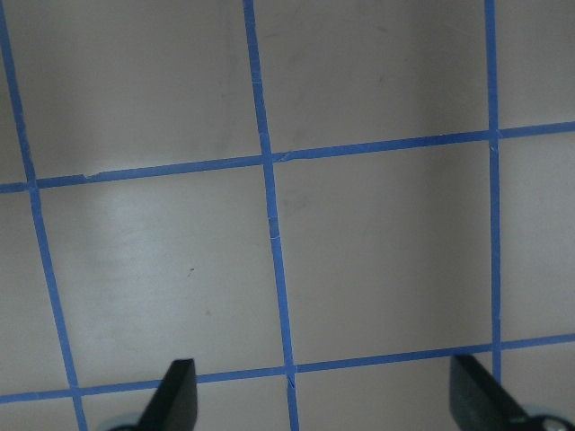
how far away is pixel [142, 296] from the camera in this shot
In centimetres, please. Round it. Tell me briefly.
The range from the camera to pixel [142, 296] is 46 cm.

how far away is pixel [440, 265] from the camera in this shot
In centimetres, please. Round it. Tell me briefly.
The range from the camera to pixel [440, 265] is 46 cm.

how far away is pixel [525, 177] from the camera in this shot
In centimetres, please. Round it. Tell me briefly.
The range from the camera to pixel [525, 177] is 45 cm.

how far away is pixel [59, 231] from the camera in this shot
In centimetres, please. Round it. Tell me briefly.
The range from the camera to pixel [59, 231] is 44 cm.

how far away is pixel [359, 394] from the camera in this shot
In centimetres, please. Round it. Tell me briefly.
The range from the camera to pixel [359, 394] is 49 cm.

